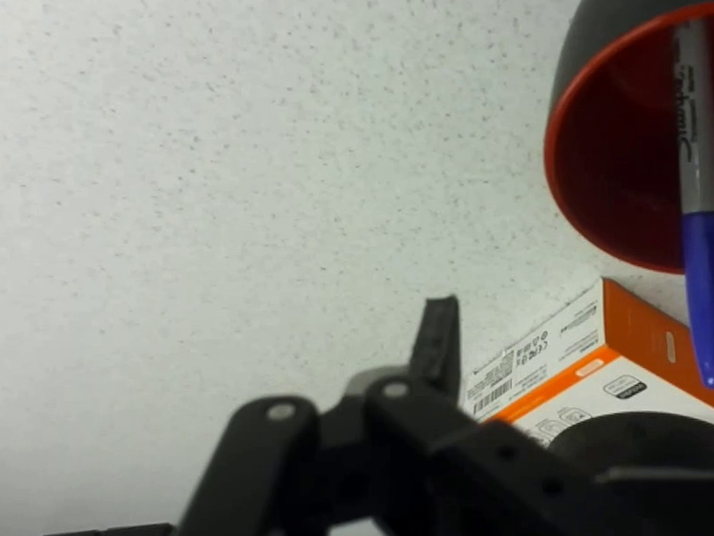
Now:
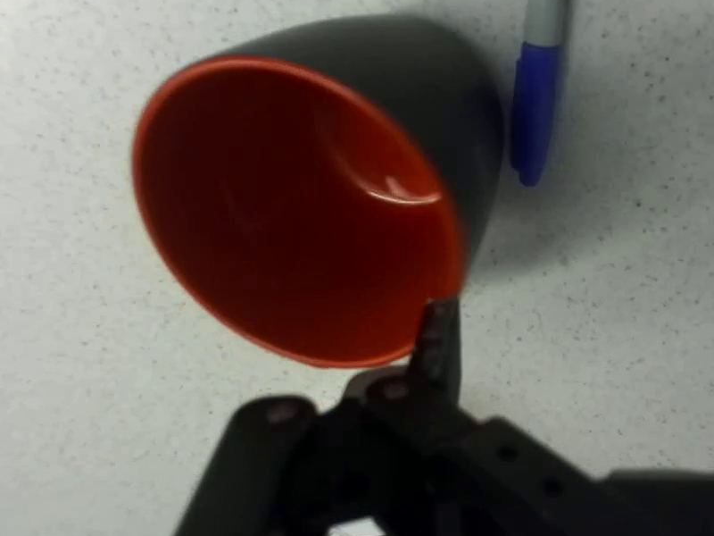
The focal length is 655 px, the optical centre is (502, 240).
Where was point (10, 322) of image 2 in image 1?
[253, 253]
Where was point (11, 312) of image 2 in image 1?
[254, 244]
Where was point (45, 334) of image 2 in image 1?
[285, 261]
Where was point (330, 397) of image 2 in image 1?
[552, 296]
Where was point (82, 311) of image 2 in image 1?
[322, 239]
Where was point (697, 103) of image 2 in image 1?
out of view
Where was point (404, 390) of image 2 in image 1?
on the gripper
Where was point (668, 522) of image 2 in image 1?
on the gripper
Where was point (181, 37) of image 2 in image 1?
out of view
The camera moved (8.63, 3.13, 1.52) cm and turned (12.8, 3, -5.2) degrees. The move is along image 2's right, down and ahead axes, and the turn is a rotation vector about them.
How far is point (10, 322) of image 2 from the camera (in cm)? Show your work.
In image 1: (253, 253)
Lens distortion: small
Without the rotation = (253, 253) rotated by (-12.8, -3, 5.2) degrees = (199, 379)
Shift in x = 199 - 10 = 189 px
Pixels from centre = 199 - 502 = -303 px
Depth = (focal length * move right - pixels from centre * move ahead) / shift = (655 * 8.63 - (-303) * 1.52) / 189 = (5652.65 - (-460.56)) / 189 = 6113.21 / 189 = 32.3 cm
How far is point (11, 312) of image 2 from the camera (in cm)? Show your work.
In image 1: (254, 244)
Lens distortion: small
Without the rotation = (254, 244) rotated by (-12.8, -3, 5.2) degrees = (201, 369)
Shift in x = 201 - 11 = 190 px
Pixels from centre = 201 - 502 = -301 px
Depth = (focal length * move right - pixels from centre * move ahead) / shift = (655 * 8.63 - (-301) * 1.52) / 190 = (5652.65 - (-457.52)) / 190 = 6110.17 / 190 = 32.2 cm
